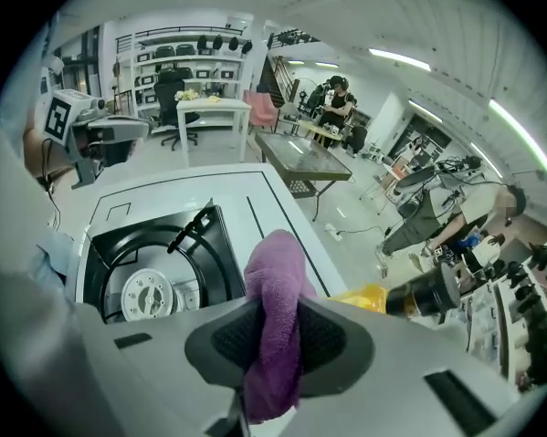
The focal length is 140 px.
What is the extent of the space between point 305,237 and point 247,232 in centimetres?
12.8

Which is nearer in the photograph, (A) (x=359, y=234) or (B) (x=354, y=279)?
(B) (x=354, y=279)

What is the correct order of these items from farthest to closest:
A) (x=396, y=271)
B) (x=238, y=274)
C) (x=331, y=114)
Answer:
(x=331, y=114), (x=396, y=271), (x=238, y=274)

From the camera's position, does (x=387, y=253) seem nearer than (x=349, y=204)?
Yes

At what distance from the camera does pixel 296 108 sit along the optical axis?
8.587 ft

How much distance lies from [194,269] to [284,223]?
21.8cm

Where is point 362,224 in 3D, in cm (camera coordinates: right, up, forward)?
(121.0, -7.5, 165.2)

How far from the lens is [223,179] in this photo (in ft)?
1.221

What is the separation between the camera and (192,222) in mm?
157

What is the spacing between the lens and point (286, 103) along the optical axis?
2573 millimetres

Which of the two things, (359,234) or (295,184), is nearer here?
(295,184)

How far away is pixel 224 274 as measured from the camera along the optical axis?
14.0 centimetres

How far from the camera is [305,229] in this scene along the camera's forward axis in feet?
1.032

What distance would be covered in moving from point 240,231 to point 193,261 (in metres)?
0.145

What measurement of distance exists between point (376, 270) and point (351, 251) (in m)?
0.395

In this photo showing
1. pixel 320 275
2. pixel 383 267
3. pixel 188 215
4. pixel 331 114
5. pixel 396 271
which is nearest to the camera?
pixel 188 215

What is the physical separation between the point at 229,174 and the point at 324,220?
133.9 centimetres

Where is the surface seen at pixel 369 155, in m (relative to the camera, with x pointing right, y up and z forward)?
(3.330, 2.282, 4.016)

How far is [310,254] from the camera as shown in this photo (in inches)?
10.84

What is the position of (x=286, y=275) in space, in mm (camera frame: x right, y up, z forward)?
(8, -35, 79)

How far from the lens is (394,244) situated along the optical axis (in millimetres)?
1239

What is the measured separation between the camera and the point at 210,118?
8.542 ft
